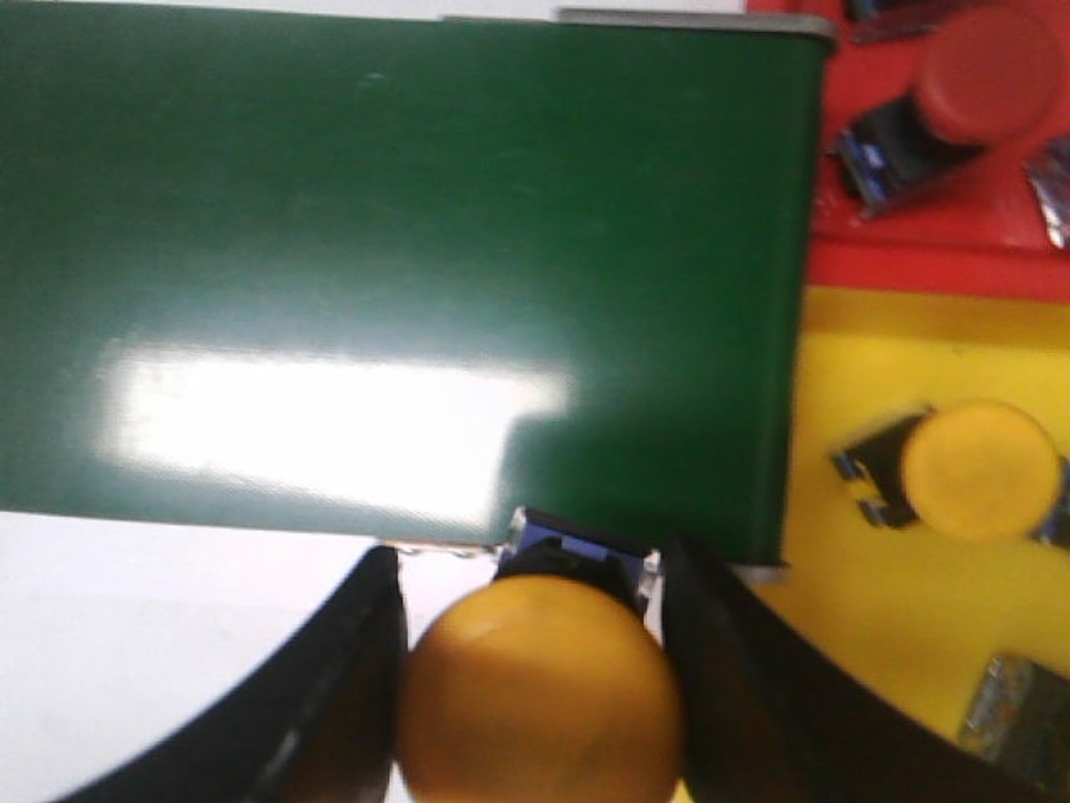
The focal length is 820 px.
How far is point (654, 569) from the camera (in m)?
0.135
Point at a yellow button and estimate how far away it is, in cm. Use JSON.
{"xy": [982, 467], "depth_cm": 20.9}
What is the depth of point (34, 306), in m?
0.237
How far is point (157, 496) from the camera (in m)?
0.231
